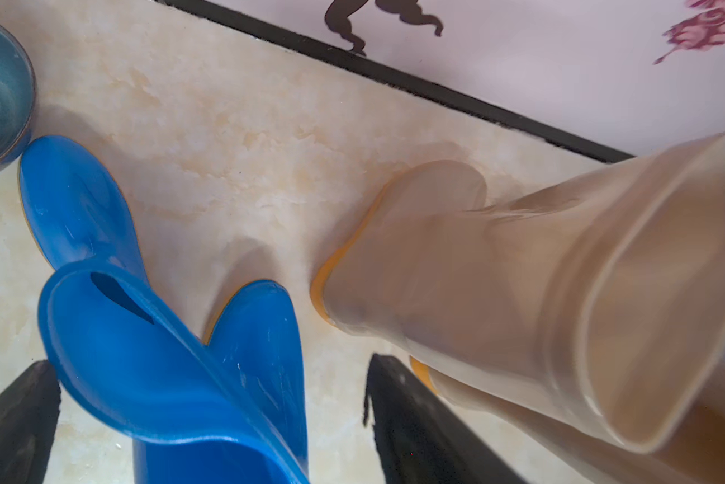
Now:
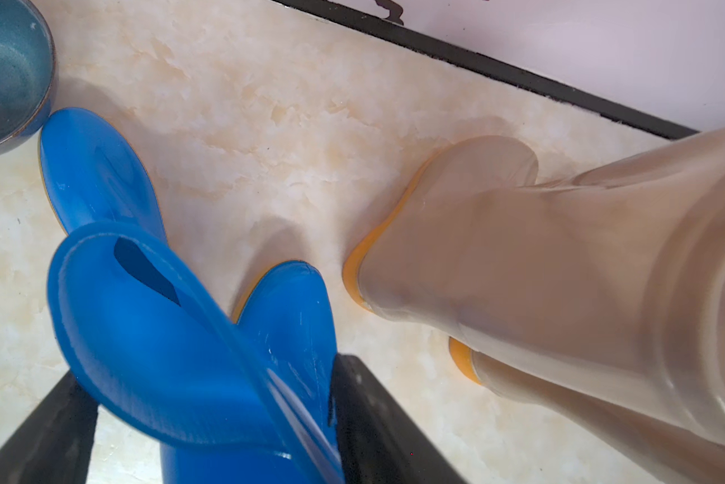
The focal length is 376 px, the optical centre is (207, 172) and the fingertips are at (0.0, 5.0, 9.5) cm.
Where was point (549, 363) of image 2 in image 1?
[475, 373]
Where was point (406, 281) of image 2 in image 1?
[364, 298]
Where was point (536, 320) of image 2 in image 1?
[464, 334]
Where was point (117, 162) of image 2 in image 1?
[95, 188]
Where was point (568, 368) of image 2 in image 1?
[488, 377]
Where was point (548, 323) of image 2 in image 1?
[472, 337]
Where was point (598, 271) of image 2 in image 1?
[510, 290]
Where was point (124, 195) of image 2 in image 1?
[101, 220]
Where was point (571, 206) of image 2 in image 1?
[498, 231]
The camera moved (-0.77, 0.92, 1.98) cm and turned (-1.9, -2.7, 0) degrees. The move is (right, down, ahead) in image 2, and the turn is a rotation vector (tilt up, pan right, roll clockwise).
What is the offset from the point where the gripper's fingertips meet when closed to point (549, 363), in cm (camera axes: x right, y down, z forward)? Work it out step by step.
In image 1: (475, 373)
Lens distortion: small
With the camera's turn undone = (475, 373) rotated by (1.9, 2.7, 0) degrees = (498, 364)
Parallax in x = 498 - 549 = -51 px
Pixels from centre = 498 - 207 = 291 px
Depth = (focal length * move right - pixels from centre * move ahead) / parallax = (376 * (-0.77) - 291 * 1.98) / (-51) = (-289.52 - 576.18) / (-51) = -865.7 / (-51) = 17.0 cm
Right of the camera ≈ 15.5 cm
Down from the camera ≈ 8.2 cm
Offset = (right, down, depth) - fingertips = (15.5, 8.2, 17.0) - (0.0, 5.0, 9.5) = (15.5, 3.2, 7.5) cm
Would the fingertips close on that exact spot? no
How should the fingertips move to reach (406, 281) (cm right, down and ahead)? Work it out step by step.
In image 1: (364, 298)
Lens distortion: small
With the camera's turn undone = (364, 298) rotated by (1.9, 2.7, 0) degrees = (383, 287)
Parallax in x = 383 - 406 = -23 px
Pixels from centre = 383 - 207 = 176 px
Depth = (focal length * move right - pixels from centre * move ahead) / parallax = (376 * (-0.77) - 176 * 1.98) / (-23) = (-289.52 - 348.48) / (-23) = -638 / (-23) = 27.7 cm
Right of the camera ≈ 14.7 cm
Down from the camera ≈ 7.5 cm
Offset = (right, down, depth) - fingertips = (14.7, 7.5, 27.7) - (0.0, 5.0, 9.5) = (14.7, 2.5, 18.2) cm
Would the fingertips close on that exact spot? no
